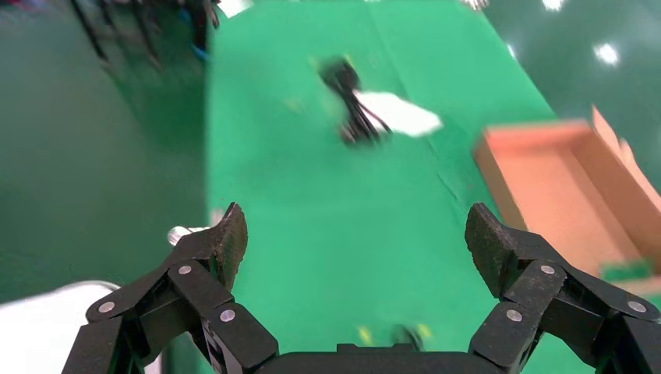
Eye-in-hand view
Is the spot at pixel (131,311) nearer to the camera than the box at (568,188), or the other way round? The spot at pixel (131,311)
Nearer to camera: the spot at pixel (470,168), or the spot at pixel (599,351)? The spot at pixel (599,351)
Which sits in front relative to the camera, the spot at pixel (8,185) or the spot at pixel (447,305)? The spot at pixel (447,305)
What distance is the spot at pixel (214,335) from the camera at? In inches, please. 3.1 inches
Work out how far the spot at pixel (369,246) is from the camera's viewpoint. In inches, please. 16.5 inches
